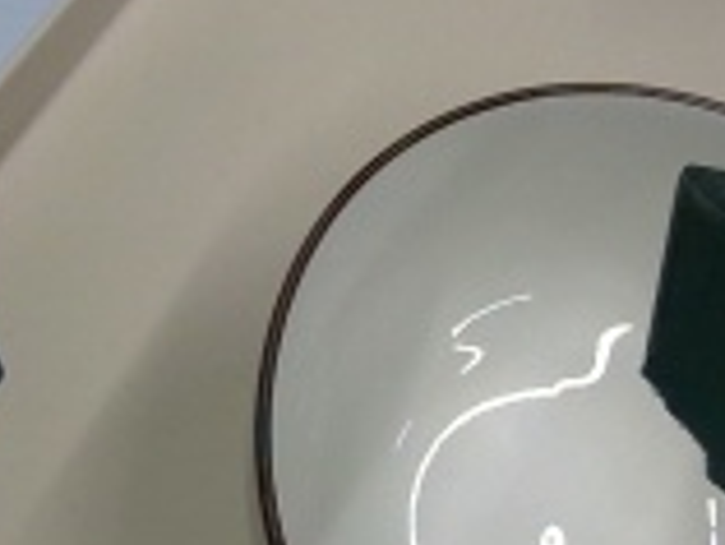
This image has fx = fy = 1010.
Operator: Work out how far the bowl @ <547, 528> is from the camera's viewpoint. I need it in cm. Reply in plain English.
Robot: The depth is 18.2cm.
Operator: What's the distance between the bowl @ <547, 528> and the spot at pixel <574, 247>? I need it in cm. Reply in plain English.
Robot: Roughly 5.0cm.
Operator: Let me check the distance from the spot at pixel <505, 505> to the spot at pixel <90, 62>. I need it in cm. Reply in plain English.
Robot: roughly 12.9cm
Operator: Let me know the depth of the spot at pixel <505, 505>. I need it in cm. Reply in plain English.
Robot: Looks like 18.2cm.
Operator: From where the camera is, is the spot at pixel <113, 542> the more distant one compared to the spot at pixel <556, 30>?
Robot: No.
